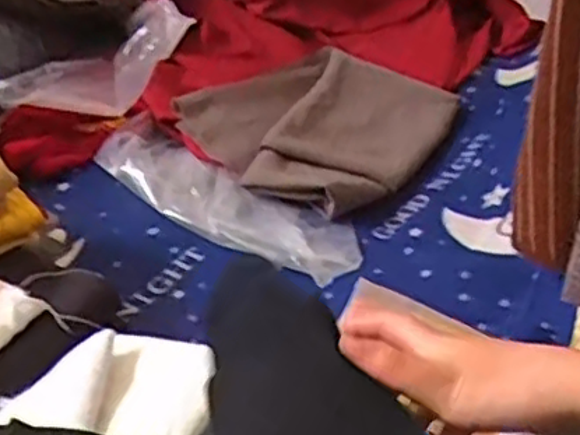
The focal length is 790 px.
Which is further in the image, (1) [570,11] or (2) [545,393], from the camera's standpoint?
(1) [570,11]

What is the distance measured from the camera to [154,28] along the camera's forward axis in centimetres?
90.9

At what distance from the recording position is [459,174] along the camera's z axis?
90.7 centimetres

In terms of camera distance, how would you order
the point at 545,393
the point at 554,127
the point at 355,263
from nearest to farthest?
the point at 545,393
the point at 554,127
the point at 355,263

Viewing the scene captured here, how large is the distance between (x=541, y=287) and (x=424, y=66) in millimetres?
410

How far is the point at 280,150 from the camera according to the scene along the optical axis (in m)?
0.868

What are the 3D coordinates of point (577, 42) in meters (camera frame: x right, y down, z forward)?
(0.201, -0.122, 0.552)

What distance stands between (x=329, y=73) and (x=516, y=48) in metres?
0.355

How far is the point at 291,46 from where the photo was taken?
1012 mm

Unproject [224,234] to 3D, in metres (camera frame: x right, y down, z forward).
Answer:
(-0.066, 0.017, 0.793)

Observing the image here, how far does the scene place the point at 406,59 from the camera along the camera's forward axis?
1.056m

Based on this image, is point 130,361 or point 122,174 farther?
point 122,174

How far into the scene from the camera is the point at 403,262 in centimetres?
77.3

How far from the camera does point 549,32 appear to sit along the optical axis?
1.860 ft

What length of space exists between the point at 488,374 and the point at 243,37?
0.738m

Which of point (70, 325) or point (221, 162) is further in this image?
point (221, 162)

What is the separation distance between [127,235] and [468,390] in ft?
1.686

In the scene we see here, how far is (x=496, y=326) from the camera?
69.9 cm

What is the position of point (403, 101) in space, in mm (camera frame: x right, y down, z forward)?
(137, -141, 961)

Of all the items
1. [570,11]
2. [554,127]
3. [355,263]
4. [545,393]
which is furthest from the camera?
[355,263]

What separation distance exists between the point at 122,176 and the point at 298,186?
0.198 m

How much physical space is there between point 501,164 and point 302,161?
219 millimetres

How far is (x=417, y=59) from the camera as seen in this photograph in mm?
1052
